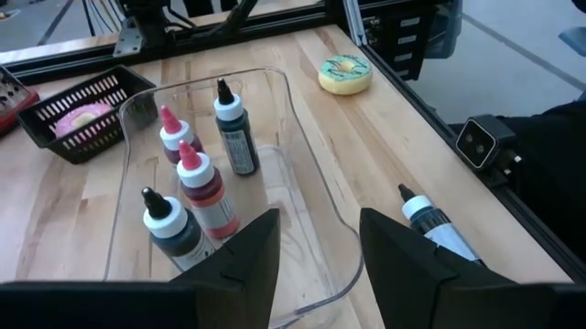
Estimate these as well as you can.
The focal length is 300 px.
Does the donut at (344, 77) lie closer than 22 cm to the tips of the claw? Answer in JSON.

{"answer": false}

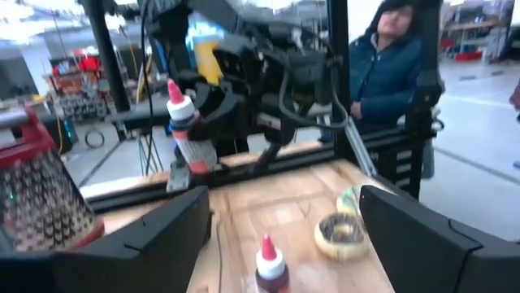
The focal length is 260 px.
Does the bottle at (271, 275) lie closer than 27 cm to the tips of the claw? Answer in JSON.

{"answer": true}

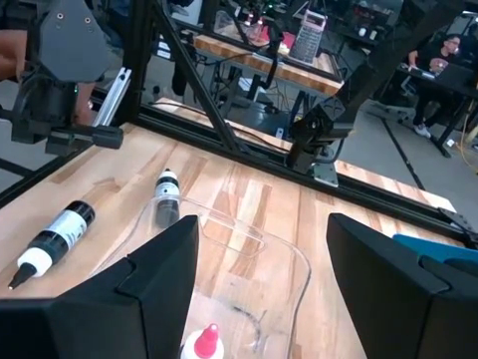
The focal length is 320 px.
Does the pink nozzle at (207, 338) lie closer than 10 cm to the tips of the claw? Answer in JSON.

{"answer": false}

